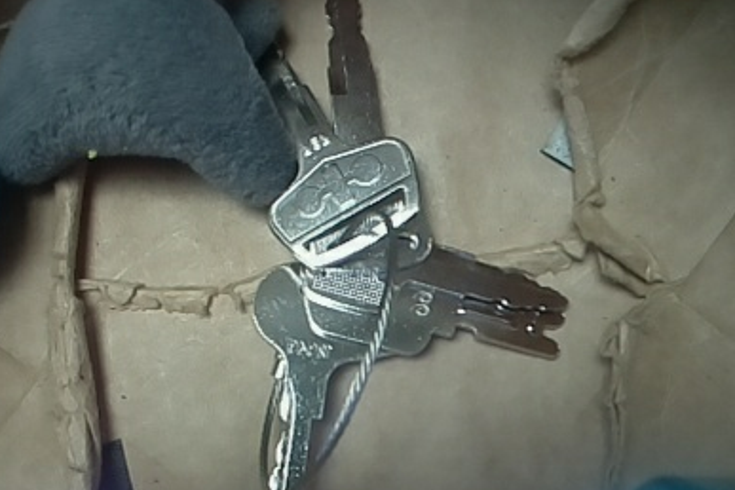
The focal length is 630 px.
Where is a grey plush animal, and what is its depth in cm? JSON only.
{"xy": [128, 57], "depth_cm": 9.6}
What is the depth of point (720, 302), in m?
0.12
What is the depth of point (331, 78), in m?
0.12
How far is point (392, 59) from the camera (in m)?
0.12
